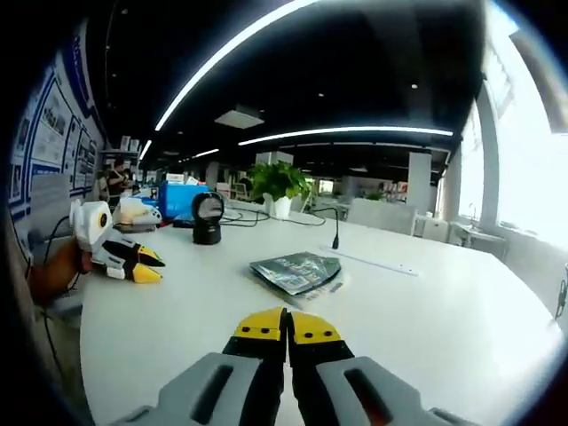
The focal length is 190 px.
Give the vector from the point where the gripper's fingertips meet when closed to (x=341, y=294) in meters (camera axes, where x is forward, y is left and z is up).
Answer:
(0.158, -0.065, -0.069)

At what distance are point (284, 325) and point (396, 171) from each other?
5543 millimetres

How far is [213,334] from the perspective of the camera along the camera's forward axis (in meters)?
0.163

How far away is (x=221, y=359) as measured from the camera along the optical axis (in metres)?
0.053

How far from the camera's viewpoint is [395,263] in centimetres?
44.5

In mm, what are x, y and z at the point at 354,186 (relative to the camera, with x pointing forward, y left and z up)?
(4988, -1660, 879)

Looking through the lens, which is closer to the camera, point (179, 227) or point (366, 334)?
point (366, 334)

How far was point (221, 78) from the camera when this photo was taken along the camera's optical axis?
2353 mm

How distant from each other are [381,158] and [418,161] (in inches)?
43.18

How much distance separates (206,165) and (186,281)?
595.2 cm

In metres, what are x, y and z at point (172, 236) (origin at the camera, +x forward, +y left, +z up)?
(0.466, 0.357, -0.053)

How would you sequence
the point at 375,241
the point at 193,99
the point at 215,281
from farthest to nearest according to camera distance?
the point at 193,99 → the point at 375,241 → the point at 215,281

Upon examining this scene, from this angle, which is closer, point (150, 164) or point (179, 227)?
point (179, 227)

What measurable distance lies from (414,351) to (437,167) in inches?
229.43

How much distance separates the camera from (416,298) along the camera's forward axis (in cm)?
26.1

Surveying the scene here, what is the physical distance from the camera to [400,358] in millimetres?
135

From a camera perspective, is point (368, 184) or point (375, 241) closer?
point (375, 241)

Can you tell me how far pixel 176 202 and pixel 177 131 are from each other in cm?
559.8

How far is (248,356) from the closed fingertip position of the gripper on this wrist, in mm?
74

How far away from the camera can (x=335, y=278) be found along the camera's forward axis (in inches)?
12.82

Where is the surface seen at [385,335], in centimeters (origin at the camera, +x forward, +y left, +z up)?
(17.8, -11.2, -14.4)

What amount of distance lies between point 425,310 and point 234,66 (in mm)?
3263

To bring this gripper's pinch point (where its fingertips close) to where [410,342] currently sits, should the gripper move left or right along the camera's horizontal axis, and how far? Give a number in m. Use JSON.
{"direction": "right", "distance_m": 0.129}

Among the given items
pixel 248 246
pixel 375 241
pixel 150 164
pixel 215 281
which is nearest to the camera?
pixel 215 281

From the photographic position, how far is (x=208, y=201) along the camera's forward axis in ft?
1.457

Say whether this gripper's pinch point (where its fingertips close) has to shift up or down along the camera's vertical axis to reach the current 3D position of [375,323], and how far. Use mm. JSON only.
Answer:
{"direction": "down", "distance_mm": 85}

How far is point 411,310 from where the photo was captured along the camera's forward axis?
228 mm
